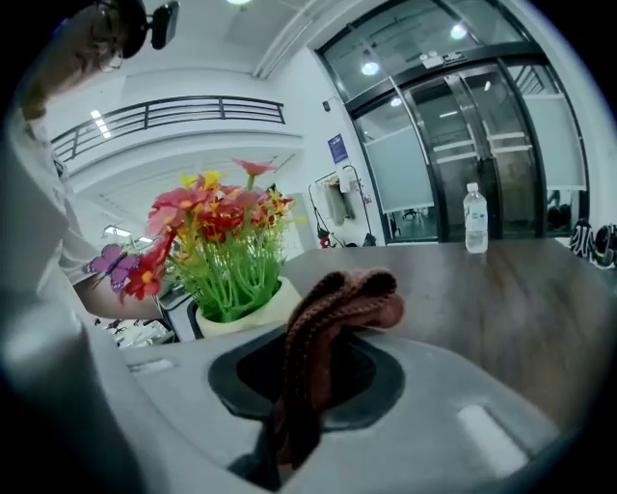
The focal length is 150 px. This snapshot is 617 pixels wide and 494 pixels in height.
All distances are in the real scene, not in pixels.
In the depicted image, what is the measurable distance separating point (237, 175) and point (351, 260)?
3.94 m

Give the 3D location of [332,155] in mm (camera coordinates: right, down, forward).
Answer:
(389, -1623, 2317)

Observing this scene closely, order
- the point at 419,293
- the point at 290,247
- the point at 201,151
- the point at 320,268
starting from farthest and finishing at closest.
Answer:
the point at 290,247 > the point at 201,151 > the point at 320,268 > the point at 419,293

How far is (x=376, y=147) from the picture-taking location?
80.12 inches

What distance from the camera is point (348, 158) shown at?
7.025 ft

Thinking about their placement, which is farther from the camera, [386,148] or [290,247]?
[290,247]

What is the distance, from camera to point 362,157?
2.16 meters

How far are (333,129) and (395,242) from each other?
90.61 inches

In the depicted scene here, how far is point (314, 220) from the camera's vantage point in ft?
10.41

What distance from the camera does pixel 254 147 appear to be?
2060 mm

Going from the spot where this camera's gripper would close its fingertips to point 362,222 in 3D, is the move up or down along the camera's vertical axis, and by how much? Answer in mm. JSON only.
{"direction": "up", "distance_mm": 474}

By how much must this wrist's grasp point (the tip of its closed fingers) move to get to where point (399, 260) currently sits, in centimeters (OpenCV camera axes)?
(31.4, -0.7, 34.8)

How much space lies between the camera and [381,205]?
239.2 cm

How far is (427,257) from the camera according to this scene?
402 mm

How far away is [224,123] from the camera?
1669mm

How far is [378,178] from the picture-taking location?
2.25 metres

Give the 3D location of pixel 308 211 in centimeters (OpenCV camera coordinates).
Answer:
(-2.6, -79.8, 319.6)

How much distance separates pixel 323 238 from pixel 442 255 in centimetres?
240.9

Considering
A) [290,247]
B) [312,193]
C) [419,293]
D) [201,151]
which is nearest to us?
[419,293]

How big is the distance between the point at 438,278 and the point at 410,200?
2.30 metres

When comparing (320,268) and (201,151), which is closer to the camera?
(320,268)

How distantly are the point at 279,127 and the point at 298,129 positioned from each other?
474 millimetres

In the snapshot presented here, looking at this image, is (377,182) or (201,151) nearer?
(201,151)

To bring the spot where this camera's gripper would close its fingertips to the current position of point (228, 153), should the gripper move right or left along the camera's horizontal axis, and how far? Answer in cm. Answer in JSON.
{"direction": "left", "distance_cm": 132.8}

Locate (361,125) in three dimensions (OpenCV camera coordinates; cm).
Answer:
(90.2, -215.7, 206.4)

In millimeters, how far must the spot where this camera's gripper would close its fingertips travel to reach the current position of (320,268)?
511

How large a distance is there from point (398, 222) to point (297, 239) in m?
2.10
